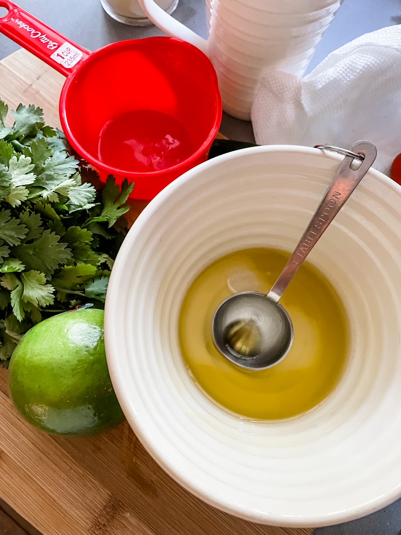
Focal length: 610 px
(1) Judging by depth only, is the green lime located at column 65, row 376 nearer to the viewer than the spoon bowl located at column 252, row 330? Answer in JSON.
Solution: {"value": true}
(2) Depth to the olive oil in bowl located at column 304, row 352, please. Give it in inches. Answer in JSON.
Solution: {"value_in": 13.6}
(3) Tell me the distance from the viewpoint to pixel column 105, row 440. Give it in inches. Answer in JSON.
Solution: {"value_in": 12.8}
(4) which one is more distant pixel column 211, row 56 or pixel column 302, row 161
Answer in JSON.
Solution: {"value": "pixel column 211, row 56"}
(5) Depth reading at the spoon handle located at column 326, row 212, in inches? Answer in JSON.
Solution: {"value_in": 11.9}
